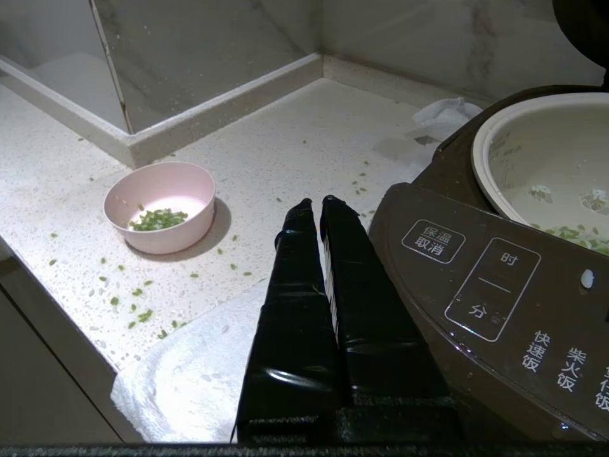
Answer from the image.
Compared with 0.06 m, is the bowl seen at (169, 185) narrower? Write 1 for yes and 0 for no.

0

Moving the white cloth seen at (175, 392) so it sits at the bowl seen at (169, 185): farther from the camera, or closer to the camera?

Farther.

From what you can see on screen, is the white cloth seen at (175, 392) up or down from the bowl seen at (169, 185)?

Down.

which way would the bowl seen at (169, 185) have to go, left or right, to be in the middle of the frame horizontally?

Right.

